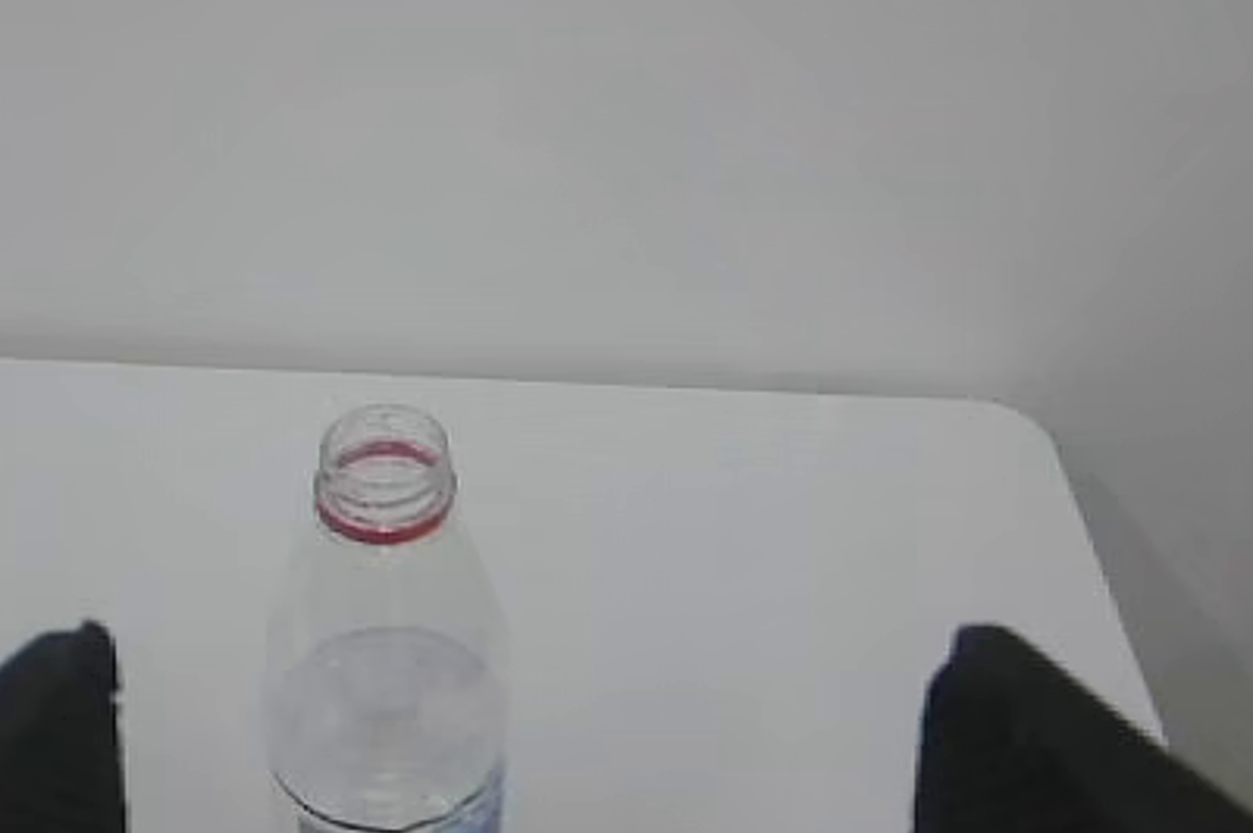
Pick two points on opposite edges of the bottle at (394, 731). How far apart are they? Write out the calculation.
Actual size ≈ 5.7 cm
Edges: (267, 731), (502, 731)
Size in pixels = 502 - 267 = 235 px
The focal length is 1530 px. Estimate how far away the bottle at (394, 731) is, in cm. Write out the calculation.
Depth = focal length · actual size / size in pixels = 1530 · 5.7 / 235 = 37.1 cm
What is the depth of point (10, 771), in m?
0.098
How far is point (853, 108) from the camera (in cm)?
60.7
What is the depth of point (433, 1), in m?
0.579
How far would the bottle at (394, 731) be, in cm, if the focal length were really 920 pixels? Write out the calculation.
Depth = focal length · actual size / size in pixels = 920 · 5.7 / 235 = 22.3 cm
